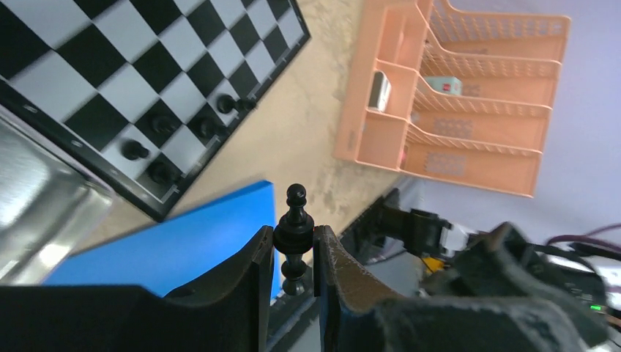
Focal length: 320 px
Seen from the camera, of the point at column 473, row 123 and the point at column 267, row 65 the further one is the point at column 473, row 123.
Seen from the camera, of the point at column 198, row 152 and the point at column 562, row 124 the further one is the point at column 562, row 124.
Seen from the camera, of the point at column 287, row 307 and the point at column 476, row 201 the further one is the point at column 476, row 201.
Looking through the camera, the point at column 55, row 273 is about 9.0 in away.
